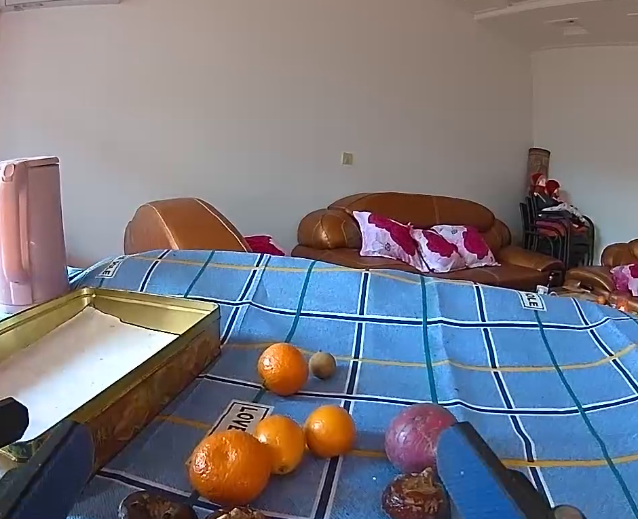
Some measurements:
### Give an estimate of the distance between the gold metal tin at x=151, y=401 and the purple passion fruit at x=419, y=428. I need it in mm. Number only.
201

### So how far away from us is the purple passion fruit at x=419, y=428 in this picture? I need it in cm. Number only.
24.4

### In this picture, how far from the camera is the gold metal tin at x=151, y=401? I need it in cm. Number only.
29.2

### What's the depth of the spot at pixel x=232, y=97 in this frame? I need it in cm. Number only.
262.7

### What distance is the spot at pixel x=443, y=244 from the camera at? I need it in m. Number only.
2.821

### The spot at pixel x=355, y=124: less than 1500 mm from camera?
No.

